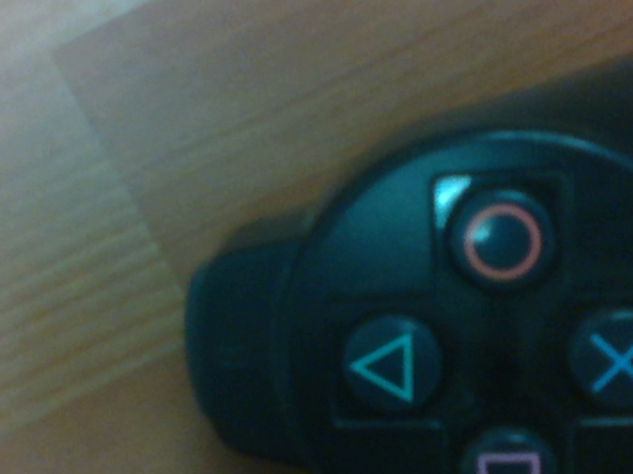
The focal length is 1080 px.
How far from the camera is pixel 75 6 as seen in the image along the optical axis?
0.13 m

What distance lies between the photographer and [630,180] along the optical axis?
0.10 meters

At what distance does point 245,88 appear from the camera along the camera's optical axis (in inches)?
5.18

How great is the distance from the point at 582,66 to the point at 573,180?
0.04 metres

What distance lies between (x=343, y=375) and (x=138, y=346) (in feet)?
0.14

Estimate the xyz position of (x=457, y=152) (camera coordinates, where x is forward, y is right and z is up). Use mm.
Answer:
(97, 13, 8)

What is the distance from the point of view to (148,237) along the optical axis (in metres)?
0.13

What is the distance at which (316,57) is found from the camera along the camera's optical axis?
0.13 m

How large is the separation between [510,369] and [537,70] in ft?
0.16

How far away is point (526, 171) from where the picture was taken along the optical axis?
96mm

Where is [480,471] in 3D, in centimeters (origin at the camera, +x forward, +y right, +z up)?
(10.0, 1.5, -2.2)

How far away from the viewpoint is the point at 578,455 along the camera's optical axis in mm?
100

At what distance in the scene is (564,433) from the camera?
0.327ft

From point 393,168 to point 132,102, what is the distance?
0.04 meters

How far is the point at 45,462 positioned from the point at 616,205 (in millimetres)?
80

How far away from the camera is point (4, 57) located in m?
0.13

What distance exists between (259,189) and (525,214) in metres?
0.04

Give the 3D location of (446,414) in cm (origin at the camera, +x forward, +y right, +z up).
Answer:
(10.1, 1.2, -1.7)

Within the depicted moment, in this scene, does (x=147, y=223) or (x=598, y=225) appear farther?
(x=147, y=223)

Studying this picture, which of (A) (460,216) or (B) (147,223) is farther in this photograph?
(B) (147,223)
